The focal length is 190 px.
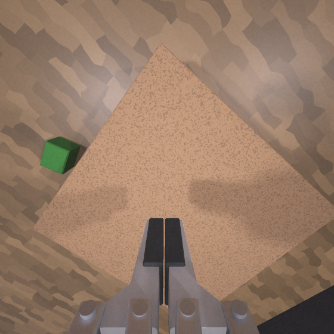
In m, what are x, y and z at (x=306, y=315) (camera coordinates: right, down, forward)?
(0.346, 0.369, 0.462)

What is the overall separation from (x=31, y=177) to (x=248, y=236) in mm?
288

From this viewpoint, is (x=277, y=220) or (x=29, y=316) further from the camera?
(x=29, y=316)

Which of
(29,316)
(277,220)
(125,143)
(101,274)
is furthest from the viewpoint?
(29,316)

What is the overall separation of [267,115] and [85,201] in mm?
226

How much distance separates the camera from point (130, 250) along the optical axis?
19.5cm

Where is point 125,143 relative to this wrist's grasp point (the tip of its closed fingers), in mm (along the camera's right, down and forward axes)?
(-33, -57, 52)

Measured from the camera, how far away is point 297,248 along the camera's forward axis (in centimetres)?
29.2

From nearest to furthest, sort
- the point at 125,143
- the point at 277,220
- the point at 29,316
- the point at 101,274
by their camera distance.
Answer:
the point at 125,143 < the point at 277,220 < the point at 101,274 < the point at 29,316

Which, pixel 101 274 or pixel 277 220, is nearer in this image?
pixel 277 220

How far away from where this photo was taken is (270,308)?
34.0 centimetres

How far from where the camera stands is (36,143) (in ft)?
0.802

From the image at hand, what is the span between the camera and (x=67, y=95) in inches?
8.79

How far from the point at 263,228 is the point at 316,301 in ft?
1.597

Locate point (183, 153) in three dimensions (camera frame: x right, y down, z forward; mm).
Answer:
(14, -12, 158)

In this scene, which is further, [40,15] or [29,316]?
[29,316]

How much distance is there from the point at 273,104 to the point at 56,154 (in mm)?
262

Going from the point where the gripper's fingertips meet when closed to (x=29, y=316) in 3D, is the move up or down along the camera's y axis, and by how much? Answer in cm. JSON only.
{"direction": "down", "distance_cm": 25.4}

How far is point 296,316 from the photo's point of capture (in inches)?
18.74

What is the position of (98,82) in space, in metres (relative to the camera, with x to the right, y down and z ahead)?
(-0.080, -0.099, 0.217)

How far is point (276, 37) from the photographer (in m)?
0.198

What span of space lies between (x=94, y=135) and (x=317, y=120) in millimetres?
275

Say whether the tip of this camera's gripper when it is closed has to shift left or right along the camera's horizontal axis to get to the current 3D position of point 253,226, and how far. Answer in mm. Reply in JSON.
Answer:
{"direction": "right", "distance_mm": 86}

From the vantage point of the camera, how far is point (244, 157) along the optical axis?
158 millimetres

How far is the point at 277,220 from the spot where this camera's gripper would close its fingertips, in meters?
0.130

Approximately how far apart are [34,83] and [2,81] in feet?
0.127

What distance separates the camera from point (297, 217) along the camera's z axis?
0.176m
